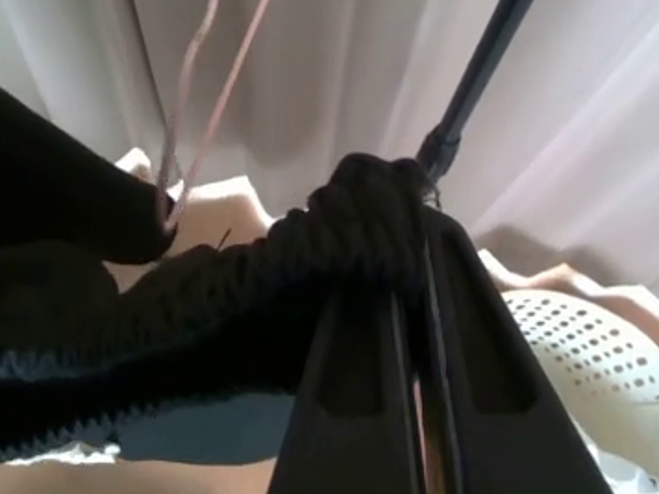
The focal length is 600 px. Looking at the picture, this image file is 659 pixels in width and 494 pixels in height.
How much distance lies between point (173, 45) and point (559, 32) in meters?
0.543

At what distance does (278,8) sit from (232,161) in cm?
46.0

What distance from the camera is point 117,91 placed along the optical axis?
3.451 feet

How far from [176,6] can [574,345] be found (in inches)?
37.94

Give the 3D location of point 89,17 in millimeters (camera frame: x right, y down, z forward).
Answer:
(-345, -332, 878)

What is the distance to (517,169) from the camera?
98.1 cm

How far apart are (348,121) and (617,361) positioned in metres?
0.710

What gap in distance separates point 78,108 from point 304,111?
45.1 cm

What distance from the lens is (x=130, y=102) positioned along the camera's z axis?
1.075m

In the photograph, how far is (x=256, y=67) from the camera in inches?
35.48

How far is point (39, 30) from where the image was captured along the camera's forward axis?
933 millimetres

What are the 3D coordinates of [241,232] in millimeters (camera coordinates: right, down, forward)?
(-186, -31, 1293)

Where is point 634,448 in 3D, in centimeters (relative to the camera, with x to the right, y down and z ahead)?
(57.3, 38.0, 108.8)

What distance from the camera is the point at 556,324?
1184mm

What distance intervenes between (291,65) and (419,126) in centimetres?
21.9

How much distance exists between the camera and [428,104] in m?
0.873

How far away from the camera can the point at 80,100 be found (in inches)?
43.22

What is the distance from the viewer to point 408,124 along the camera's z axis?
938 millimetres
